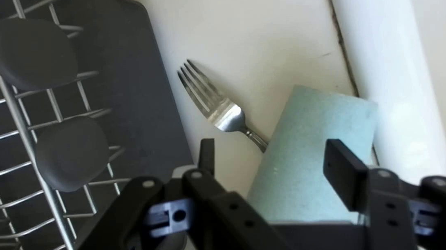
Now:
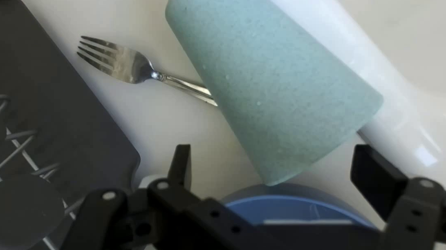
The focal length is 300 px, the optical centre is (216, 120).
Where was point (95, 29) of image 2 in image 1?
[201, 56]
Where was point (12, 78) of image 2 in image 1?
[109, 73]
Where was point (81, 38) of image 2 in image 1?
[186, 61]
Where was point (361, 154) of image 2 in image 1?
on the gripper
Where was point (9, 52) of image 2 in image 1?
[114, 48]
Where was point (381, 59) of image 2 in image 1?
out of view
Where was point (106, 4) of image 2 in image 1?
[222, 40]
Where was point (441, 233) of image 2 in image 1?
on the gripper
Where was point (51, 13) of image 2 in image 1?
[165, 23]
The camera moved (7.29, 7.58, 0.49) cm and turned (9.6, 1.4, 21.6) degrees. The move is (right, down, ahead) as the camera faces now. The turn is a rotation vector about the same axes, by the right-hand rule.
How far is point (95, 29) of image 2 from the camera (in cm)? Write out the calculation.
Same point in image 1: (201, 56)
Lens distortion: small
With the camera's turn undone = (201, 56) rotated by (-9.6, -1.4, -21.6) degrees = (181, 117)
Shift in y = 117 - 29 = 88 px
Pixels from centre = 117 - 120 = -3 px
Depth = (focal length * move down - pixels from centre * move ahead) / shift = (300 * 7.58 - (-3) * 0.49) / 88 = (2274 - (-1.47)) / 88 = 2275.47 / 88 = 25.9 cm
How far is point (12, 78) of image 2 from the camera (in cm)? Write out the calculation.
Same point in image 1: (109, 73)
Lens distortion: small
With the camera's turn undone = (109, 73) rotated by (-9.6, -1.4, -21.6) degrees = (100, 167)
Shift in y = 167 - 78 = 89 px
Pixels from centre = 167 - 120 = 47 px
Depth = (focal length * move down - pixels from centre * move ahead) / shift = (300 * 7.58 - 47 * 0.49) / 89 = (2274 - 23.03) / 89 = 2250.97 / 89 = 25.3 cm
